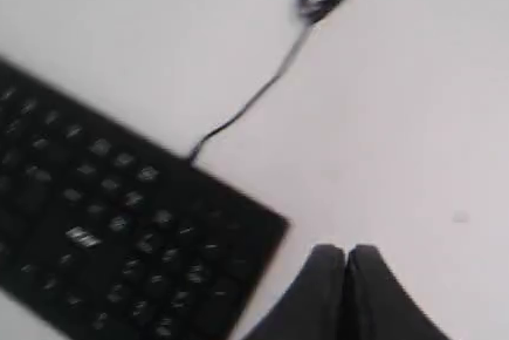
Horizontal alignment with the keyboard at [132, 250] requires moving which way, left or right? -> left
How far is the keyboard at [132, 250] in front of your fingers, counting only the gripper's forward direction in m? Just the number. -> 0.222
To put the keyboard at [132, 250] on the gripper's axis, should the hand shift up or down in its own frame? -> down
